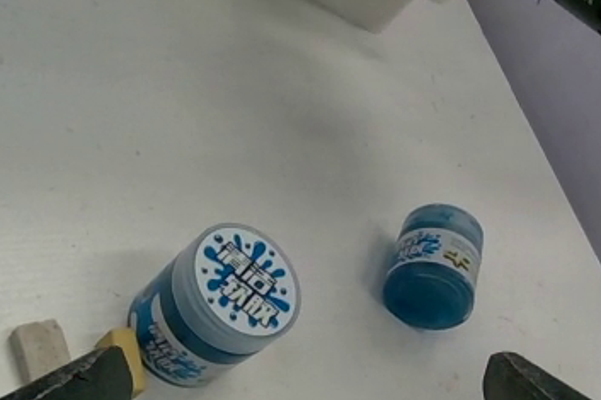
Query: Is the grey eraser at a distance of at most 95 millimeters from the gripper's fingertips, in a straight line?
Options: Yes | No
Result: No
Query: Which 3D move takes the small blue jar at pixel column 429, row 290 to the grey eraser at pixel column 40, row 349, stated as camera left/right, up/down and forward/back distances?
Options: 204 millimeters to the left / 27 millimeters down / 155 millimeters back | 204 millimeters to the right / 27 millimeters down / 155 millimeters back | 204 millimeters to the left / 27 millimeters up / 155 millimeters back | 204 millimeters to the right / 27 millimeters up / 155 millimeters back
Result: 204 millimeters to the left / 27 millimeters down / 155 millimeters back
